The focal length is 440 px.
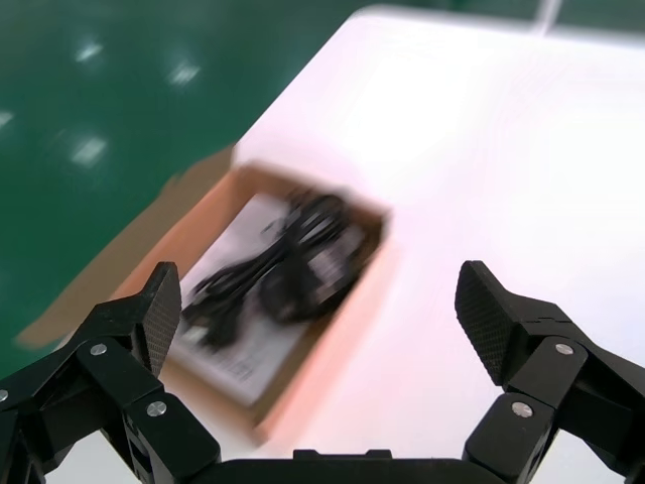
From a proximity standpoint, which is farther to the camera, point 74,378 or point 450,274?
point 450,274

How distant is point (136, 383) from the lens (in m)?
0.090

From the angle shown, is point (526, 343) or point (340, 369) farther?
point (340, 369)

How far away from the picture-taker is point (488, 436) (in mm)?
79

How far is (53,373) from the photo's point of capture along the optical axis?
0.094 metres

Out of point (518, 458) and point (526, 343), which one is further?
point (526, 343)

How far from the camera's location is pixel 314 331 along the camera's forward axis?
0.388 metres

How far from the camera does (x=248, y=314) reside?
15.70 inches

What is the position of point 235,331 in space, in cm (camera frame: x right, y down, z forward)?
(-7.8, 8.0, 38.7)

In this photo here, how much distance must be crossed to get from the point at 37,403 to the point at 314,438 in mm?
280

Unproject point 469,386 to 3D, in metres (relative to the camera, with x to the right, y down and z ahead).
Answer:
(0.115, 0.115, 0.354)

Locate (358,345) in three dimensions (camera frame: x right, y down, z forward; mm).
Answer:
(30, 90, 384)

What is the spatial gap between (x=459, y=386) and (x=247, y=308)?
0.192 m

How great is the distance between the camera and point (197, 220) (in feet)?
1.450

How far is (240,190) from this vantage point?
0.485 meters

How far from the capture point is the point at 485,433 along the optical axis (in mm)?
79

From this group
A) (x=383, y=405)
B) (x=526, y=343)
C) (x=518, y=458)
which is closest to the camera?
(x=518, y=458)

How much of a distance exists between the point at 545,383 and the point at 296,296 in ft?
1.010

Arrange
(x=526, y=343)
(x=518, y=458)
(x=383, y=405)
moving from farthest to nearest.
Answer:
(x=383, y=405)
(x=526, y=343)
(x=518, y=458)

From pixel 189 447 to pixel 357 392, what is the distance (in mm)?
297

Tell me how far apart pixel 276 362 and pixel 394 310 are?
11.6 centimetres

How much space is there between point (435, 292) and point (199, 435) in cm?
35.3

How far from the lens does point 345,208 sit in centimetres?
43.7
